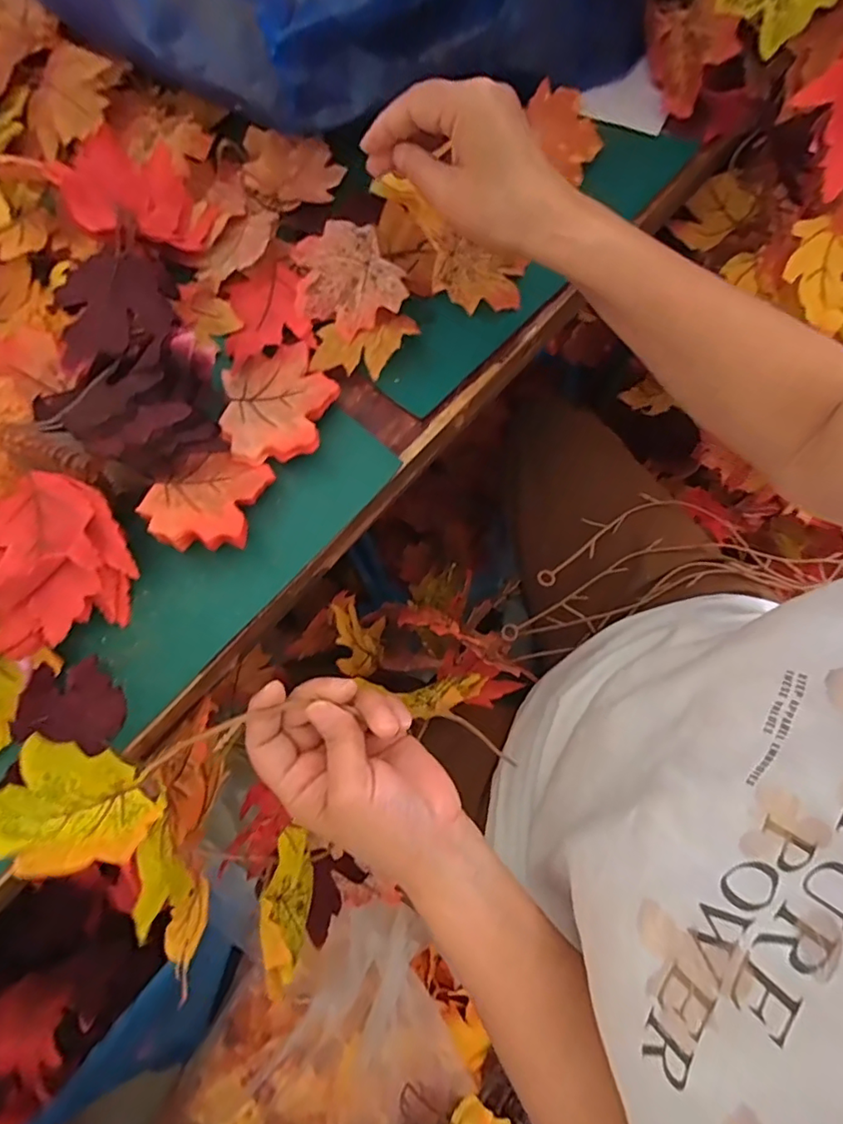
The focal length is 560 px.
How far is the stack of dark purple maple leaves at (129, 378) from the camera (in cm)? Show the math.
Edge pixels: (136, 244), (136, 482)
Actual size ≈ 15.9 cm
Size in the image = 482 - 244 = 238 px
Distance = focal length × actual size / size in the image = 560 × 15.9 / 238 = 37.4 cm
